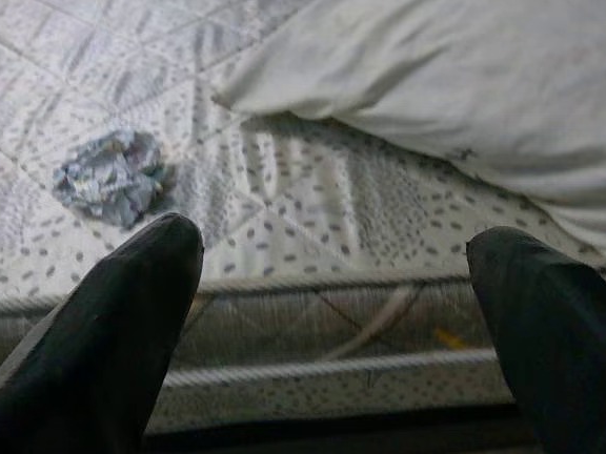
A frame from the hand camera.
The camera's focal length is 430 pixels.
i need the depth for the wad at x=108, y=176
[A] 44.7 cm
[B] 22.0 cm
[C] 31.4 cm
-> C
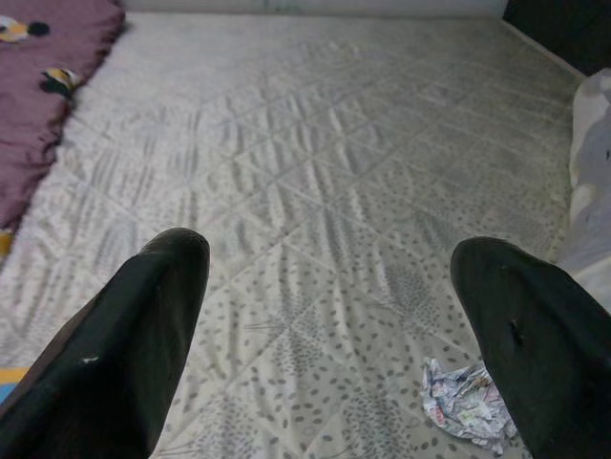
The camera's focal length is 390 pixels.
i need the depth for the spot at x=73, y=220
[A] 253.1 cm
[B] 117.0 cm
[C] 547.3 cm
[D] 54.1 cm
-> D
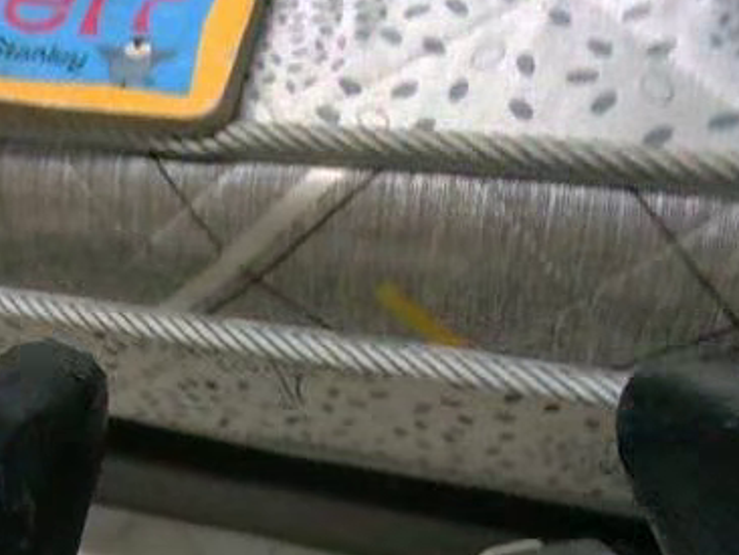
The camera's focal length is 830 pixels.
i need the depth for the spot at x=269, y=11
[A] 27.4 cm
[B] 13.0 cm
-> A
